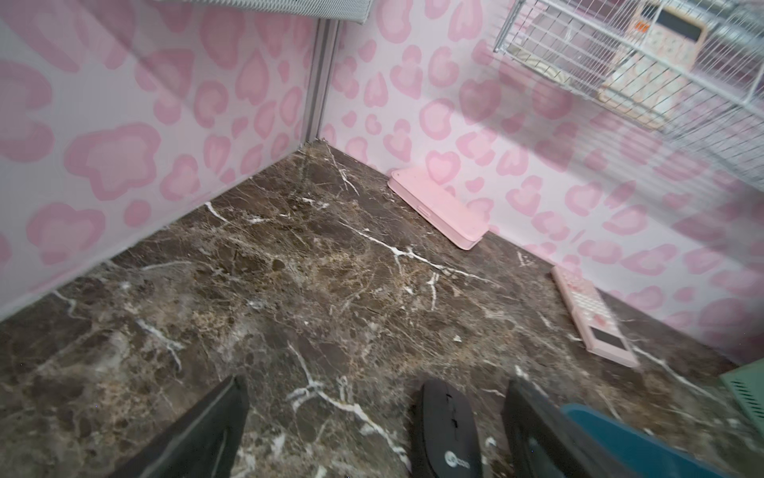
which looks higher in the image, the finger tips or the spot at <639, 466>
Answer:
the finger tips
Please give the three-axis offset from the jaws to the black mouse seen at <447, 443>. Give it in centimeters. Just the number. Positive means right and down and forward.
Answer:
(6.1, 15.3, 6.3)
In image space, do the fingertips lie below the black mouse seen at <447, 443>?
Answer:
no
